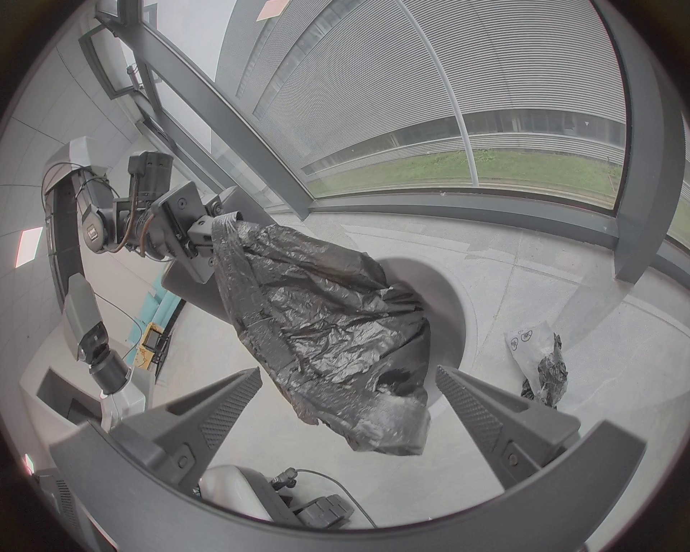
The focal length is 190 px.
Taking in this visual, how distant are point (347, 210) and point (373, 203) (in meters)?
0.197

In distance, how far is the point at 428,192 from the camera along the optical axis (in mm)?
580

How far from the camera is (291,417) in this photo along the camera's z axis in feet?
1.479

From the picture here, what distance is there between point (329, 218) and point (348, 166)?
1.058 ft

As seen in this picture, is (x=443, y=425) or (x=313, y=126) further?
(x=313, y=126)

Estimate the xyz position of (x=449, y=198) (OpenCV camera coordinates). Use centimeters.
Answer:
(32.7, -24.6, 51.3)

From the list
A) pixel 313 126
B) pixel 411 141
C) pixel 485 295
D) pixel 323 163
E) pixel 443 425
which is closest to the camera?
pixel 443 425

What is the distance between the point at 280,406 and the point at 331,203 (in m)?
0.974

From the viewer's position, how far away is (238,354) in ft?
2.612

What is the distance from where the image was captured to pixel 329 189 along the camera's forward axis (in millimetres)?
1001

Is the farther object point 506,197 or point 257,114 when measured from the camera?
point 257,114

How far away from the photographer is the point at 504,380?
251mm

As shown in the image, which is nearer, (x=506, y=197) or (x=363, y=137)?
(x=506, y=197)

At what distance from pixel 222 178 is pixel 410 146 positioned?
2.393 metres

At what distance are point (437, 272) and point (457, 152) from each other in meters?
0.447

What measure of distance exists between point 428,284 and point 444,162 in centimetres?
45.9

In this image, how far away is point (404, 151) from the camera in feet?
1.696

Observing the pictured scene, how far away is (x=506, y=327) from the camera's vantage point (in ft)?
0.970

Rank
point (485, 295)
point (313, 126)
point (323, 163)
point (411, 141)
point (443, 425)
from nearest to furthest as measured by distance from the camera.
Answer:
point (443, 425), point (485, 295), point (411, 141), point (313, 126), point (323, 163)

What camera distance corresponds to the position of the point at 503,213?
379mm

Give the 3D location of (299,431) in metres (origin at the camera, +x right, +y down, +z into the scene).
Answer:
(-0.123, 0.419, 0.411)

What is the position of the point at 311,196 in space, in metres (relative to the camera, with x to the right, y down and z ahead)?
(-0.225, -0.541, 1.183)

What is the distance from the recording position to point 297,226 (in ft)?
4.164
